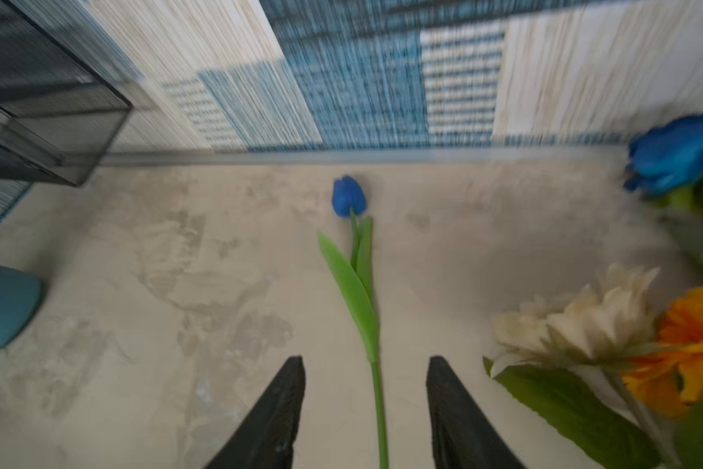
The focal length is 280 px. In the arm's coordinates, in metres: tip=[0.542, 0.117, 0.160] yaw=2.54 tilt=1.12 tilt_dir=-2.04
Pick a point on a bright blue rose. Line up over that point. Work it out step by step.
Bright blue rose: at (682, 151)
Where the gripper would land: (412, 407)
Offset right in the image ≈ 0.199 m
Offset up in the image ≈ 0.123 m
Image right, in the arm's axes = (cos(yaw), sin(yaw)) = (cos(2.54), sin(2.54)) = (-0.824, 0.566)
Image up, in the arm's axes = (-sin(yaw), cos(yaw)) = (-0.566, -0.824)
Move = offset right * image right + offset up * image up = 0.199 * (-0.824, 0.566) + 0.123 * (-0.566, -0.824) = (-0.234, 0.011) m
Target = tip + move = (0.542, 0.117) + (-0.234, 0.011) = (0.308, 0.128) m
Length of the move = sqrt((-0.234)^2 + 0.011^2) = 0.234 m
Lined up before the move (within 0.02 m)? 0.234 >= 0.02, so no
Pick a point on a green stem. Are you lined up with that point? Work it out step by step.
Green stem: at (378, 402)
Where the gripper would land: (412, 407)
Offset right in the image ≈ -0.024 m
Offset up in the image ≈ 0.004 m
Image right, in the arm's axes = (cos(yaw), sin(yaw)) = (cos(2.54), sin(2.54)) = (-0.824, 0.566)
Image up, in the arm's axes = (-sin(yaw), cos(yaw)) = (-0.566, -0.824)
Move = offset right * image right + offset up * image up = -0.024 * (-0.824, 0.566) + 0.004 * (-0.566, -0.824) = (0.018, -0.017) m
Target = tip + move = (0.542, 0.117) + (0.018, -0.017) = (0.560, 0.100) m
Length of the move = sqrt(0.018^2 + (-0.017)^2) = 0.025 m
Lined up (within 0.02 m)? 0.025 >= 0.02, so no
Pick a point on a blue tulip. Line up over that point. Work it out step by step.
Blue tulip: at (350, 197)
Where the gripper would land: (412, 407)
Offset right in the image ≈ -0.038 m
Offset up in the image ≈ 0.162 m
Image right, in the arm's axes = (cos(yaw), sin(yaw)) = (cos(2.54), sin(2.54)) = (-0.824, 0.566)
Image up, in the arm's axes = (-sin(yaw), cos(yaw)) = (-0.566, -0.824)
Move = offset right * image right + offset up * image up = -0.038 * (-0.824, 0.566) + 0.162 * (-0.566, -0.824) = (-0.060, -0.155) m
Target = tip + move = (0.542, 0.117) + (-0.060, -0.155) = (0.482, -0.038) m
Length of the move = sqrt((-0.060)^2 + (-0.155)^2) = 0.166 m
Lined up before the move (within 0.02 m)? 0.166 >= 0.02, so no
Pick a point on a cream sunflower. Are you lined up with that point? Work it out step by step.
Cream sunflower: at (596, 316)
Where the gripper would land: (412, 407)
Offset right in the image ≈ 0.104 m
Offset up in the image ≈ 0.029 m
Image right, in the arm's axes = (cos(yaw), sin(yaw)) = (cos(2.54), sin(2.54)) = (-0.824, 0.566)
Image up, in the arm's axes = (-sin(yaw), cos(yaw)) = (-0.566, -0.824)
Move = offset right * image right + offset up * image up = 0.104 * (-0.824, 0.566) + 0.029 * (-0.566, -0.824) = (-0.102, 0.035) m
Target = tip + move = (0.542, 0.117) + (-0.102, 0.035) = (0.440, 0.152) m
Length of the move = sqrt((-0.102)^2 + 0.035^2) = 0.108 m
Lined up (within 0.02 m)? 0.108 >= 0.02, so no
